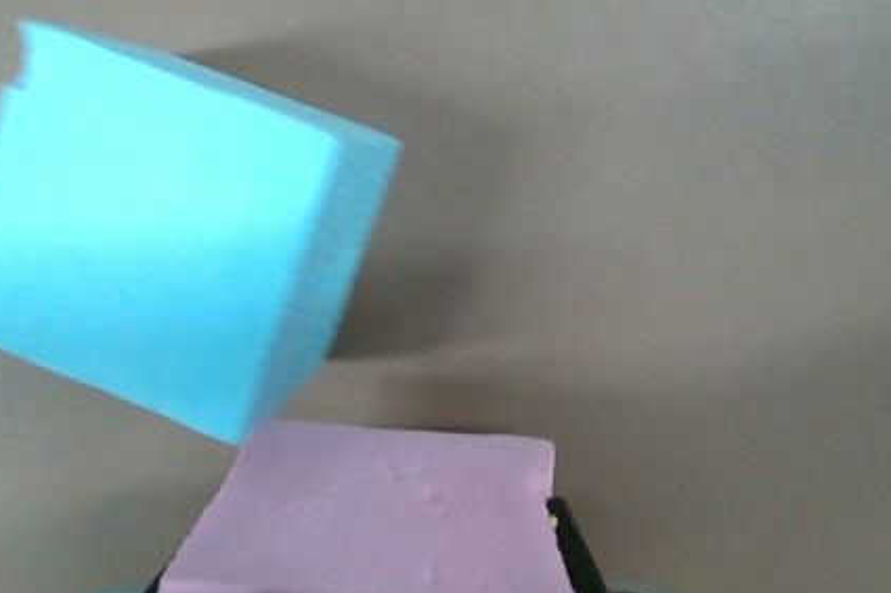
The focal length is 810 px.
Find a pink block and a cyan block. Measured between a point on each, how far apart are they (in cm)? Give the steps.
Pink block: pixel (370, 583), depth: about 10.6 cm
Cyan block: pixel (170, 223), depth: about 14.0 cm
Gap in the image plane: about 6.1 cm
Depth gap = 14.0 - 10.6 = 3.4 cm
Total distance = sqrt(gap in the image plane^2 + depth gap^2) = sqrt(6.1^2 + 3.4^2) = 7.0 cm
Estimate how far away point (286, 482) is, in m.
0.132
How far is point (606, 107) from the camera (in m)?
0.187
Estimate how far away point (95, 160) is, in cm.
14.0
